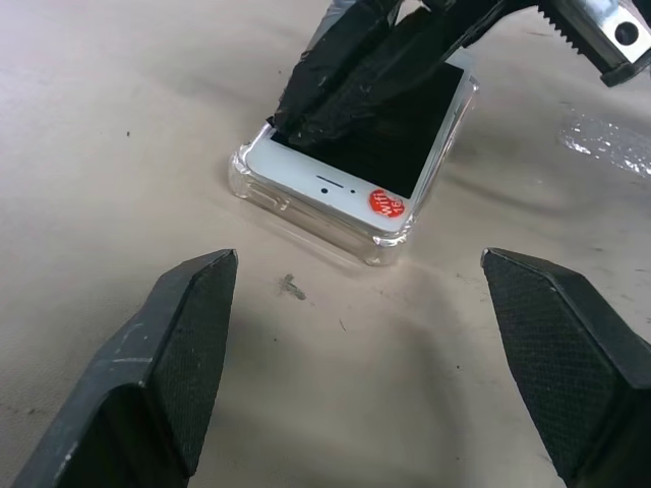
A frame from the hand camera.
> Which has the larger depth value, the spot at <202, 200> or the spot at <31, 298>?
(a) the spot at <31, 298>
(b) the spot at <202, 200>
(b) the spot at <202, 200>
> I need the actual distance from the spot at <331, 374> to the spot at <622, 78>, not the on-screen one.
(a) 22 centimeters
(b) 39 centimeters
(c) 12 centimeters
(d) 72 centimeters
(c) 12 centimeters
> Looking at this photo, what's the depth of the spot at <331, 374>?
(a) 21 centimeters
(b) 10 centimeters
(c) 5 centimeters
(b) 10 centimeters
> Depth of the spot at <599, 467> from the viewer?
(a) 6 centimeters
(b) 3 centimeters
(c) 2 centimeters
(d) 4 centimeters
(a) 6 centimeters
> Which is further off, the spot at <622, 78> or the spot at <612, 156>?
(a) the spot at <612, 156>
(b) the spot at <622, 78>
(a) the spot at <612, 156>
